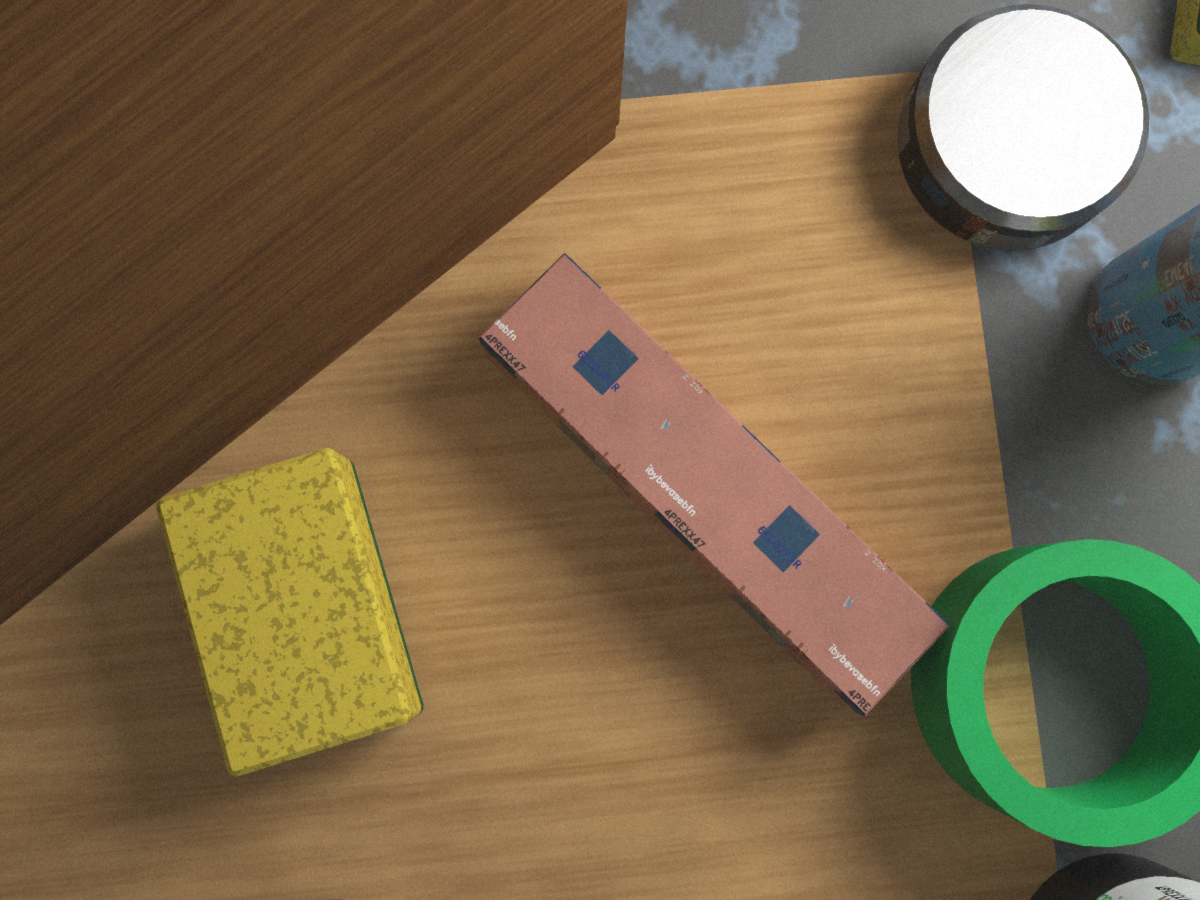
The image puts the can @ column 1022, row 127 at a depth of 465 mm.
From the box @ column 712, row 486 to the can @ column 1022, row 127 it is 171 mm.
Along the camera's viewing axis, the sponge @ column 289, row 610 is 438 mm out.
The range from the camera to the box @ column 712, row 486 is 445 mm.
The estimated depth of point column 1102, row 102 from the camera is 466 mm.
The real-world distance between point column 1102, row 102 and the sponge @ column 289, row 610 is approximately 337 mm.
